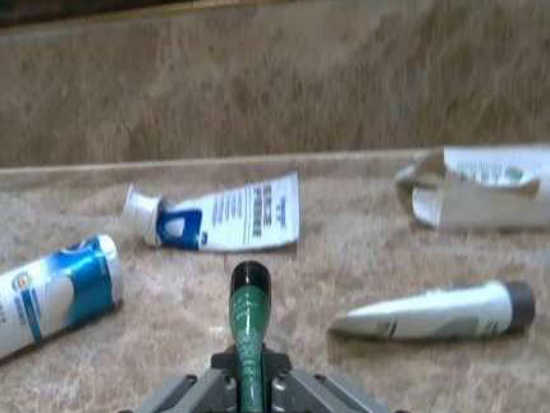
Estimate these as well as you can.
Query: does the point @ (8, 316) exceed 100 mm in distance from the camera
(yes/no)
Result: Yes
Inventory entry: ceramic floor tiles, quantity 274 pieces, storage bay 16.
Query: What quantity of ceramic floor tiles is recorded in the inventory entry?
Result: 274 pieces
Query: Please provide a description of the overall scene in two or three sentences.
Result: Several tubes and containers, mostly white with some blue markings, lie on a mottled brown, stone-like surface. A gripper at the bottom of the image holds a slender green object with a black tip. A torn white carton rests at the right, and a similarly mottled brown surface fills the background.
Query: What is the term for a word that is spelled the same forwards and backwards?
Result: Such a word is called a palindrome.
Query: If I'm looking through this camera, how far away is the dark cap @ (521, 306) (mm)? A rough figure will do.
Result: About 253 mm
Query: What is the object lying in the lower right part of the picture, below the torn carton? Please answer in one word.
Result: Tube
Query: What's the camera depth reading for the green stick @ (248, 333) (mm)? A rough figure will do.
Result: About 206 mm
